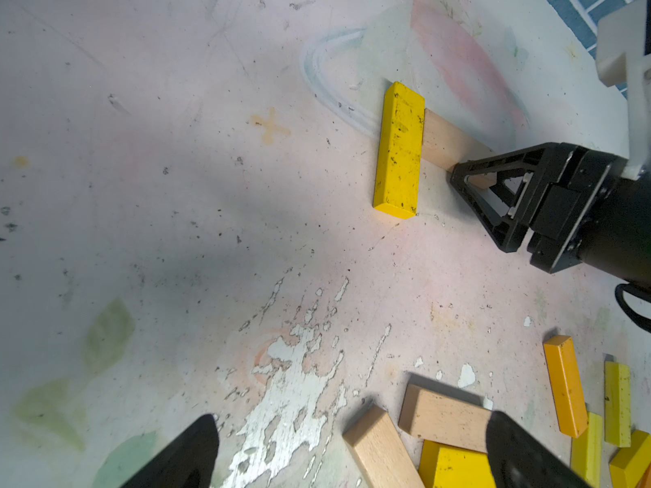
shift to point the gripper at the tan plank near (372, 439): right by 0.5 inches, down by 3.2 inches
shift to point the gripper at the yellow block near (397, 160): right by 1.3 inches, up by 2.3 inches
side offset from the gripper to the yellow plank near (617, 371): right by 12.8 inches
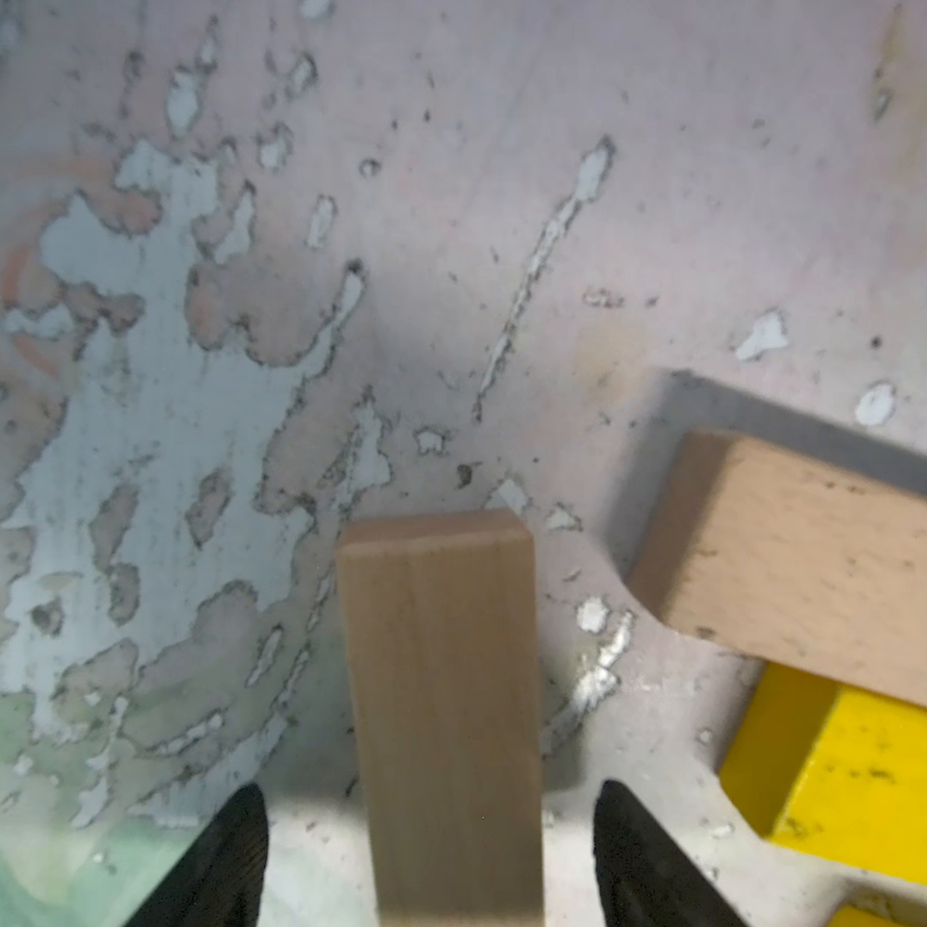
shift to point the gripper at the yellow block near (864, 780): right by 2.8 inches, up by 0.4 inches
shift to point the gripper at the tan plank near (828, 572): right by 2.4 inches, up by 1.7 inches
